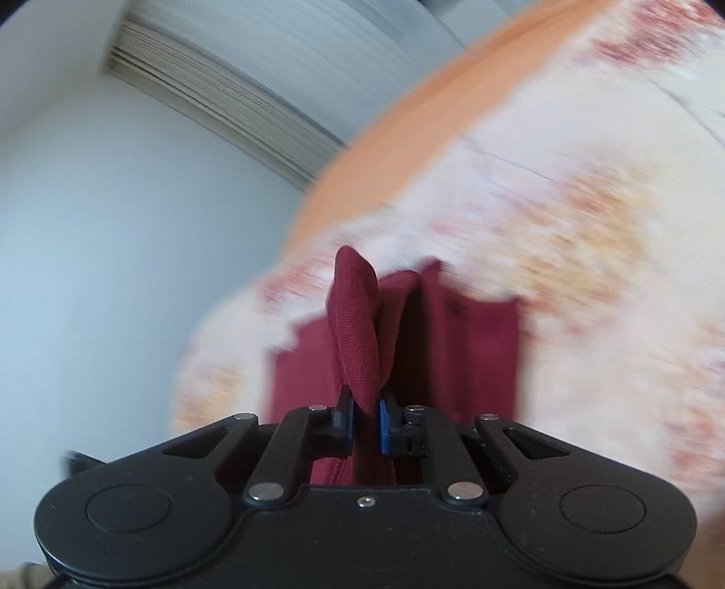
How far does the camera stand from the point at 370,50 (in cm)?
162.3

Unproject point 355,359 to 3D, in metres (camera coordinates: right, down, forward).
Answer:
(-0.005, 0.018, 0.124)

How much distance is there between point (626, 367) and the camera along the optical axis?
125mm

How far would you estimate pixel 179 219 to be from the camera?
1.73m

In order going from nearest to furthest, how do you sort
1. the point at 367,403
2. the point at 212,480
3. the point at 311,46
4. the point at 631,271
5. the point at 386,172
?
the point at 212,480, the point at 367,403, the point at 631,271, the point at 386,172, the point at 311,46

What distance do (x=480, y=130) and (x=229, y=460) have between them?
1.192 ft

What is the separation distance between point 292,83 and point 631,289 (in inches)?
93.05

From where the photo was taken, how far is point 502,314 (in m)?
0.19

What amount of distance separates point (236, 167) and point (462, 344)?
95.80 inches

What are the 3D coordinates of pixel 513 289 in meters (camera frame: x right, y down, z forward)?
(0.093, -0.015, 0.202)

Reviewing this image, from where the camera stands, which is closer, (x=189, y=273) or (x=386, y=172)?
(x=386, y=172)

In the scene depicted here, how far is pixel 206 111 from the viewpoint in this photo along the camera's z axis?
194.6 cm

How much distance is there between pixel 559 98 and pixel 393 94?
2.06 metres

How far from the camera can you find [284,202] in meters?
2.36

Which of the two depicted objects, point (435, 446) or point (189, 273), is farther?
point (189, 273)

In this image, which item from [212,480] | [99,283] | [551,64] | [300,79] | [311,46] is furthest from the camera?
[300,79]

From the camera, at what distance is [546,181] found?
21.8 centimetres

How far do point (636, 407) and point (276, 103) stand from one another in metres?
2.46

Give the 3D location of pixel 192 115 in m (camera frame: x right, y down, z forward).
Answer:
(-1.305, -1.469, 1.969)

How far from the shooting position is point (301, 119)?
2041 millimetres

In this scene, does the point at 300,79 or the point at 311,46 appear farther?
the point at 300,79

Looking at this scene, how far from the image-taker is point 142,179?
161.0 cm

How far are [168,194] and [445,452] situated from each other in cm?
218.8
